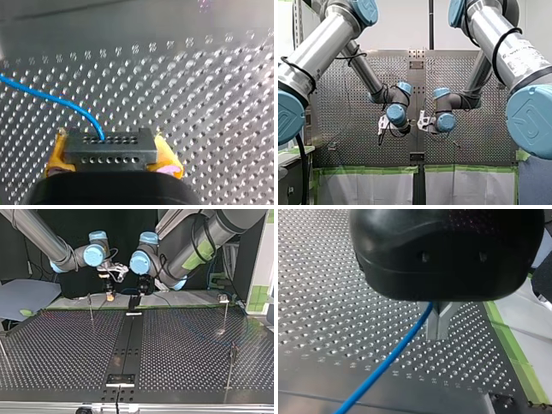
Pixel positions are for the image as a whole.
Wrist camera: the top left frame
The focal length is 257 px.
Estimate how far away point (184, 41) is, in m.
0.286
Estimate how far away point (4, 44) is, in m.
0.345
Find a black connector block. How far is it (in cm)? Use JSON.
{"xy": [111, 148], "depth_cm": 11.1}
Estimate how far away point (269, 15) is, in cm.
25.7
